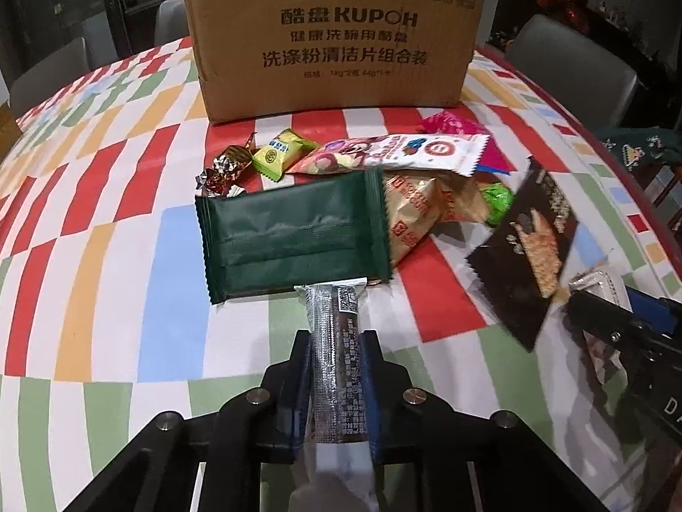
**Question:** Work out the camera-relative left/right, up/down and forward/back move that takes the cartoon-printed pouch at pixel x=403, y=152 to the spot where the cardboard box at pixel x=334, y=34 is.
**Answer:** Left 3.3 centimeters, up 11.6 centimeters, forward 4.1 centimeters.

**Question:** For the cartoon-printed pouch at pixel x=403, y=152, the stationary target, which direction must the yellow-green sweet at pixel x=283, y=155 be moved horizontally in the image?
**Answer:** Right.

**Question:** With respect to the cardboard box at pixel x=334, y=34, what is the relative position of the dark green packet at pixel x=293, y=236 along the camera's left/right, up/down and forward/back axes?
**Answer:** Left 1.9 centimeters, down 15.8 centimeters, back 4.0 centimeters.

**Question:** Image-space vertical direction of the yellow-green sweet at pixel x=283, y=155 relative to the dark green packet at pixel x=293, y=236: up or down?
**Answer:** Up.

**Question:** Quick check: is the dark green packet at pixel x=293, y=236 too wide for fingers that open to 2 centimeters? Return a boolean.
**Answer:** True

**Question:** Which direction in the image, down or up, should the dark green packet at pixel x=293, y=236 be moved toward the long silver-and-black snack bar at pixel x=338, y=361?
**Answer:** Down.

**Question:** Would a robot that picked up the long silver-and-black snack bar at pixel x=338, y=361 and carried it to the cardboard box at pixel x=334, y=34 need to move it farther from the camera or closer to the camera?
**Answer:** Farther.

